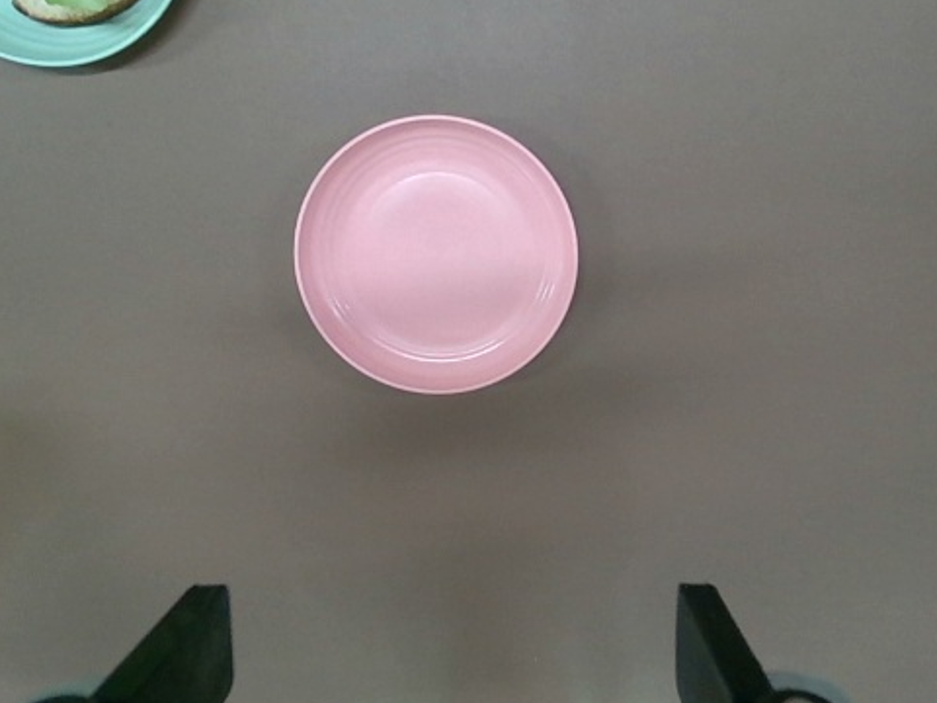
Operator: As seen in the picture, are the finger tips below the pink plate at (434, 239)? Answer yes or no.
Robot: Yes.
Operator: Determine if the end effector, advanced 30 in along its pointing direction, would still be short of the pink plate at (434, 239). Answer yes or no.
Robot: No.
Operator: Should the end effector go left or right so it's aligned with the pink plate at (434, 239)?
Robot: Left.
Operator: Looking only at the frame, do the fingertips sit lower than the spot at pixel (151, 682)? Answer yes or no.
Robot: No.
